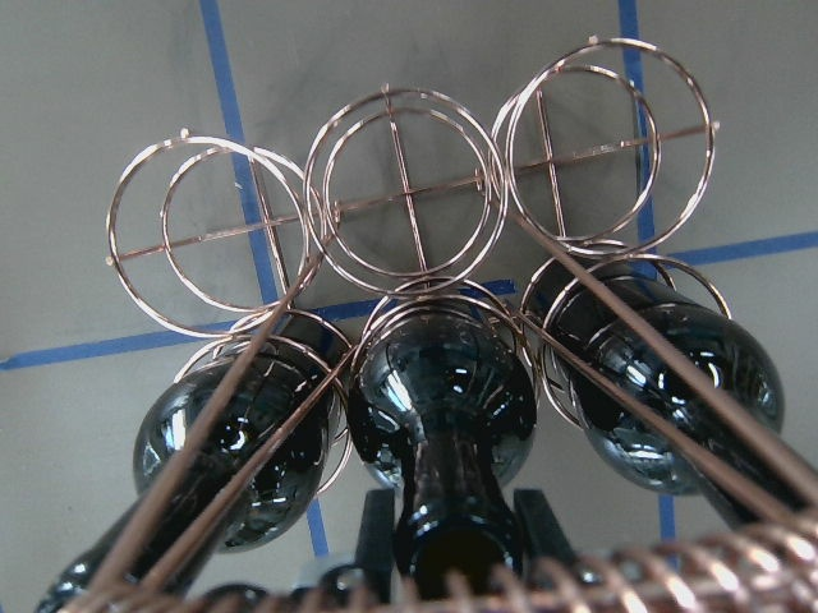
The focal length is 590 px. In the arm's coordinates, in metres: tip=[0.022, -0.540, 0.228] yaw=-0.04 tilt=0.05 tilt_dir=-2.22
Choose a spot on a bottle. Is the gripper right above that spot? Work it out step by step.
Bottle: pixel (441, 414)
Spot straight below the gripper: (441, 351)
Offset right in the image ~ -0.003 m
Offset up in the image ~ 0.024 m (as if seen from straight overhead; perspective puts the point's pixel below the landing spot)
Image right, in the arm's axes = (cos(yaw), sin(yaw)) = (cos(-0.04), sin(-0.04)) = (0.999, -0.040)
Image up, in the arm's axes = (-sin(yaw), cos(yaw)) = (0.040, 0.999)
Move = offset right * image right + offset up * image up = -0.003 * (0.999, -0.040) + 0.024 * (0.040, 0.999) = (-0.002, 0.024) m
Target = tip + move = (0.022, -0.540) + (-0.002, 0.024) = (0.020, -0.516) m
Length of the move = sqrt((-0.002)**2 + 0.024**2) = 0.024 m
Lined up (within 0.02 m)? 0.024 >= 0.02, so no
